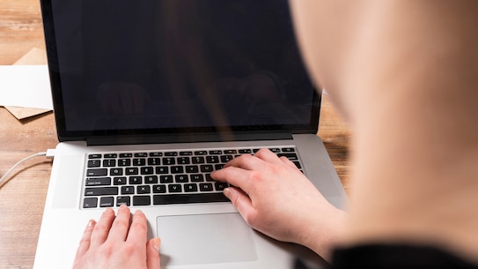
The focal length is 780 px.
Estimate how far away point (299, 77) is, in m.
0.981
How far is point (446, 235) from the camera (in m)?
0.467
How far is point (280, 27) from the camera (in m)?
0.941
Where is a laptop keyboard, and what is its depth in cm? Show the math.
Pixel: (161, 176)
Edge pixels: (84, 187), (300, 160)
Apparent size = √((300 - 84)² + (187 - 160)²) = 218 px
Physical size ≈ 26.6 cm
Distance = focal length · physical size / apparent size = 780 · 26.6 / 218 = 95.2 cm
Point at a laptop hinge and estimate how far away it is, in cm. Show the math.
Pixel: (187, 138)
Edge pixels: (87, 140), (290, 135)
Apparent size = √((290 - 87)² + (140 - 135)²) = 203 px
Physical size ≈ 26.1 cm
Distance = focal length · physical size / apparent size = 780 · 26.1 / 203 = 100.3 cm
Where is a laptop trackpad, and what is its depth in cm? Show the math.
Pixel: (205, 239)
Edge pixels: (158, 235), (252, 240)
Apparent size = √((252 - 158)² + (240 - 235)²) = 94 px
Physical size ≈ 10.6 cm
Distance = focal length · physical size / apparent size = 780 · 10.6 / 94 = 88.0 cm
